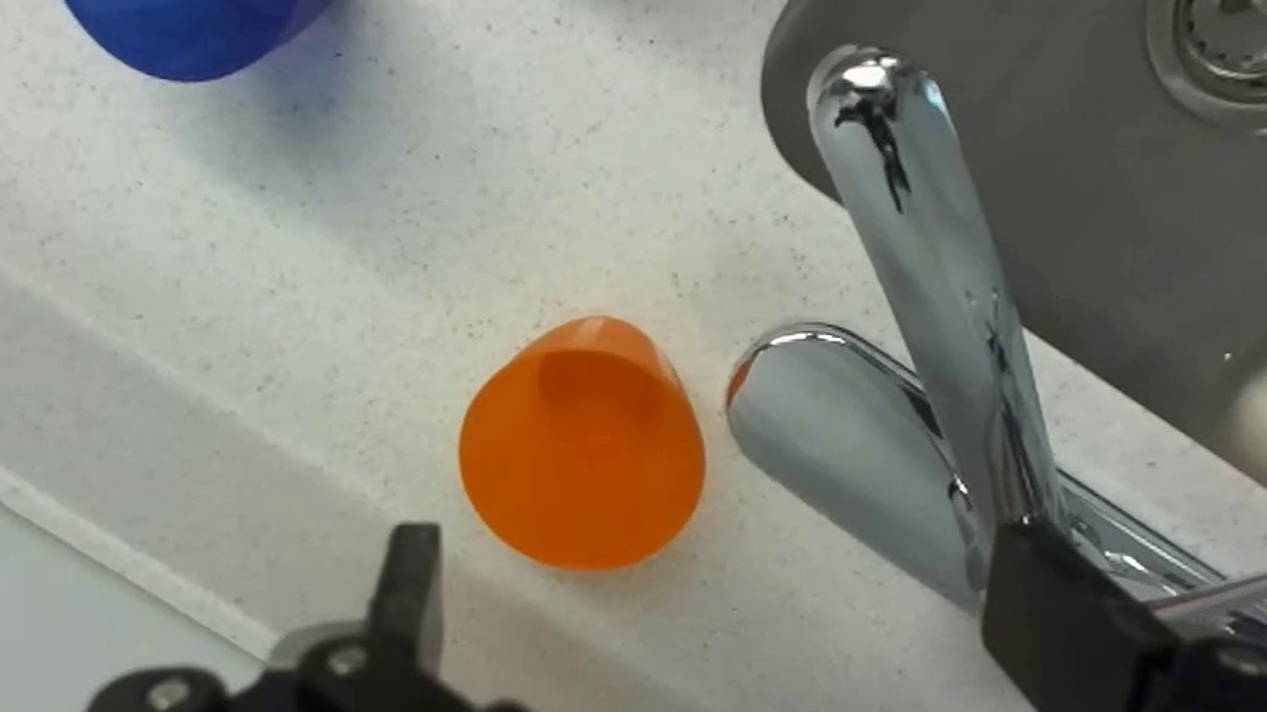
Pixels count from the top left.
(1) I'm about to grab the orange cup at pixel (584, 459). How wide is it? Reply in plain English.
Solution: It measures about 8.0 centimetres.
(2) Find the distance between the spout at pixel (933, 245) and the orange cup at pixel (584, 459). Reply in plain English.
Solution: About 17.5 centimetres apart.
(3) Looking at this photo, what's the depth of the orange cup at pixel (584, 459)? Reply in plain English.
Solution: The camera is 37.6 centimetres from the orange cup at pixel (584, 459).
